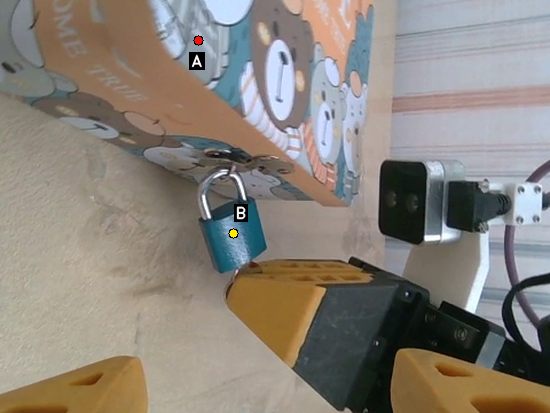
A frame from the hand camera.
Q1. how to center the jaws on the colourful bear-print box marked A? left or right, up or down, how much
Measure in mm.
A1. Approximately 18 millimeters to the left and 62 millimeters up.

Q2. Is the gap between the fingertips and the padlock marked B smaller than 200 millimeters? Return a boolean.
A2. True

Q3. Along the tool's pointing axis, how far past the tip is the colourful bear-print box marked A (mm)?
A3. 44 millimeters along the approach axis.

